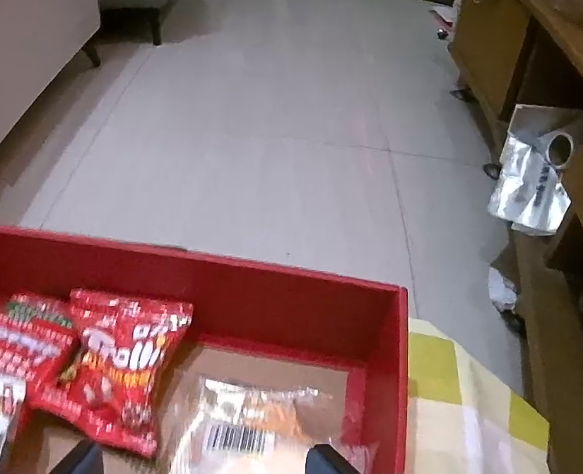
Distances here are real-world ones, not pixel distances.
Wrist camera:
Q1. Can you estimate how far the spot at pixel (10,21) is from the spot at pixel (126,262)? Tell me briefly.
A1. The distance is about 71.1 centimetres.

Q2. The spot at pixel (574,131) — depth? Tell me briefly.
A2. About 79.3 centimetres from the camera.

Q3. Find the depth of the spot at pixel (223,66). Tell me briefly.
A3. The depth is 129.3 centimetres.

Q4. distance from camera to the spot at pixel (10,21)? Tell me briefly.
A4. Close to 75.8 centimetres.

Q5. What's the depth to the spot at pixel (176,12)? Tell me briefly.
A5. I'd estimate 162.1 centimetres.

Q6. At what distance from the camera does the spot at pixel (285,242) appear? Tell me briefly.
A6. The depth is 81.9 centimetres.

